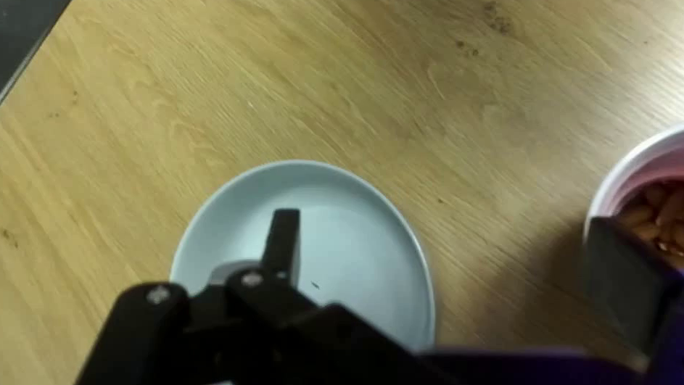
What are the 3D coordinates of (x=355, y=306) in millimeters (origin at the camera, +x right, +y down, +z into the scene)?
(9, 77, 362)

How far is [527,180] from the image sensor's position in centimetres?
32.7

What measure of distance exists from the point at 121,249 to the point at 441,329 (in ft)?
0.893

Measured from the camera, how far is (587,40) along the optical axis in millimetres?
319

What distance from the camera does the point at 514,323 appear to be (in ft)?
1.065

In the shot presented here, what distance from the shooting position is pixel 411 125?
0.357 meters

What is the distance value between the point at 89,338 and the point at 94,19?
283mm

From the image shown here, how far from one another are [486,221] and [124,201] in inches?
11.69

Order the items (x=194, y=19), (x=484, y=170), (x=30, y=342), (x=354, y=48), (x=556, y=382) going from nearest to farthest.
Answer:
(x=556, y=382) → (x=484, y=170) → (x=354, y=48) → (x=194, y=19) → (x=30, y=342)

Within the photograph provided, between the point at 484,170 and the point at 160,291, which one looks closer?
the point at 160,291

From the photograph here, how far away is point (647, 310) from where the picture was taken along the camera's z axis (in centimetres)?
13.0

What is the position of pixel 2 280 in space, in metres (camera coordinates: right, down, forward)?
(-0.319, 0.083, 0.497)

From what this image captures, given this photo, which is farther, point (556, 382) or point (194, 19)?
point (194, 19)

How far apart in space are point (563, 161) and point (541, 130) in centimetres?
2.3

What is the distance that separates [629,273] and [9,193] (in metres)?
0.535

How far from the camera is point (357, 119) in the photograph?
1.222 ft

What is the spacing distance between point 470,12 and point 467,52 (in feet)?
0.087

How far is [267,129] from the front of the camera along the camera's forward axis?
15.75 inches

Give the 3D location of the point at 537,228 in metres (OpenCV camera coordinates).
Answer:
(0.117, 0.021, 0.323)

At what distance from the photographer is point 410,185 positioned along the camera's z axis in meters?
0.355

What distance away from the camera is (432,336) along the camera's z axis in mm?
311

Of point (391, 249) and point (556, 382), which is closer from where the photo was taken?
point (556, 382)

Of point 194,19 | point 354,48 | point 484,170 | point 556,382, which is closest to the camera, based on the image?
point 556,382
